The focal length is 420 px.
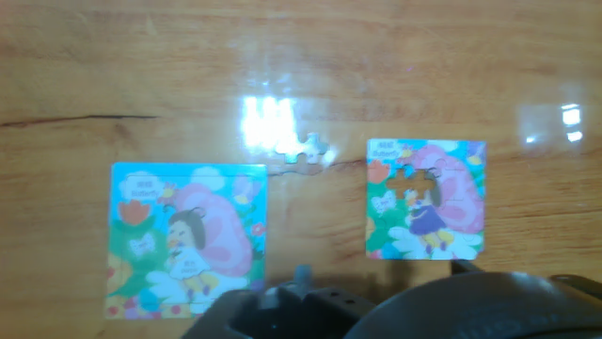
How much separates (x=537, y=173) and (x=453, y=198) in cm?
9.4

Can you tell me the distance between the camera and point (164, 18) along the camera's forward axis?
0.43m

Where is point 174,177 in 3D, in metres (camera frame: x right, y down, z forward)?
(-0.130, 0.006, 0.419)

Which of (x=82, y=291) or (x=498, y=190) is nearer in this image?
(x=82, y=291)

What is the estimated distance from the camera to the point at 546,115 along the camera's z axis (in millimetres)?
448

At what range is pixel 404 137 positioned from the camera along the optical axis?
438 millimetres

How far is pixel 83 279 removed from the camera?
0.41 meters

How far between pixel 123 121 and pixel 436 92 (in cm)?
31.7

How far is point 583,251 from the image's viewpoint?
1.471 ft

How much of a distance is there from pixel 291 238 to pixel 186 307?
0.394ft

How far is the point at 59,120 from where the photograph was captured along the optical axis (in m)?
0.42

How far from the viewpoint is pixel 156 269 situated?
413mm

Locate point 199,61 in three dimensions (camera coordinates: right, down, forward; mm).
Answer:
(-108, -110, 428)

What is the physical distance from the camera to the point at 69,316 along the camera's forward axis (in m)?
0.41

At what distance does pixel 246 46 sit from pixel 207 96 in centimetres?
6.5

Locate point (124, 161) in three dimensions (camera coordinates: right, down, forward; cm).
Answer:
(-17.9, -1.0, 41.8)

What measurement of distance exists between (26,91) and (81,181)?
103 mm

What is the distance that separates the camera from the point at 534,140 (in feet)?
1.47

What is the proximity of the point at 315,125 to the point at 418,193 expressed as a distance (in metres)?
0.12
